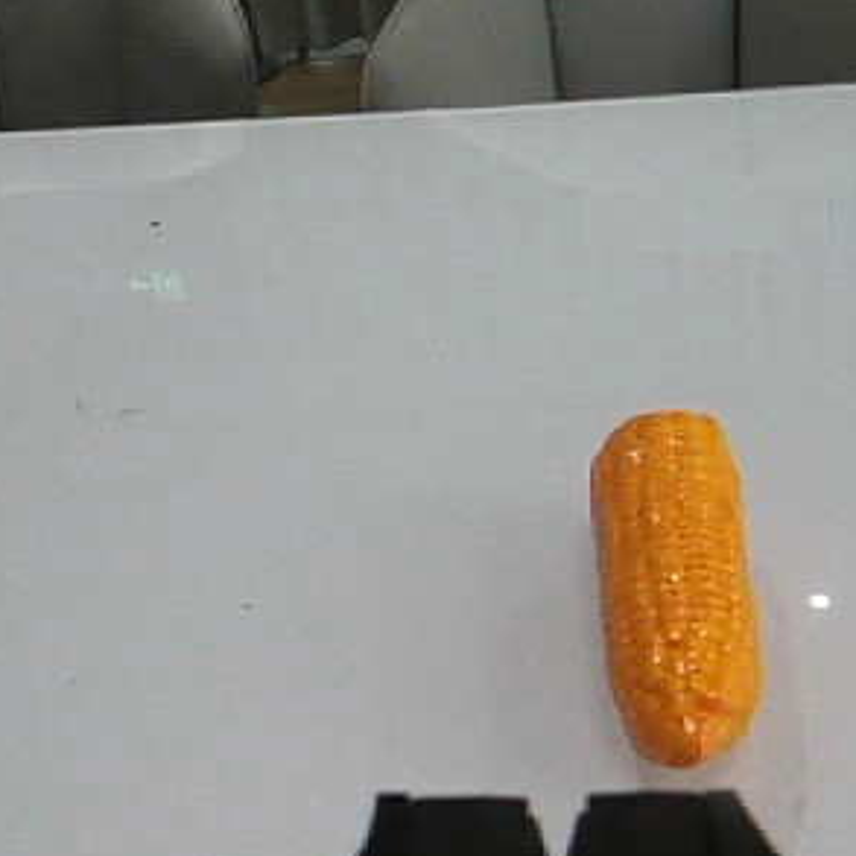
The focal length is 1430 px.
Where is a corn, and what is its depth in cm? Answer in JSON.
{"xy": [676, 582], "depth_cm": 36.3}
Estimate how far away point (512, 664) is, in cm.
40.6
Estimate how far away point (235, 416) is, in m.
0.552
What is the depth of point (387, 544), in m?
0.466
